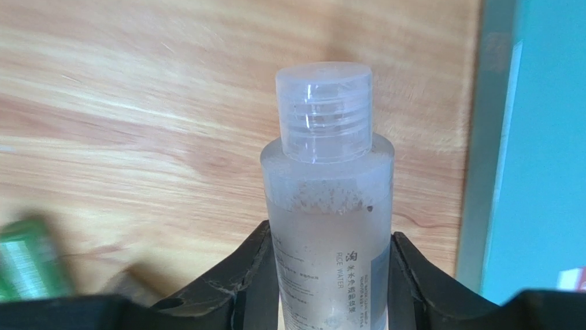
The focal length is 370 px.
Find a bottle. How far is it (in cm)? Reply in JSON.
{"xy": [327, 162], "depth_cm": 10.5}
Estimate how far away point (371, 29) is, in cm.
15.3
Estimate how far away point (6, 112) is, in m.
0.152
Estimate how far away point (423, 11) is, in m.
0.152
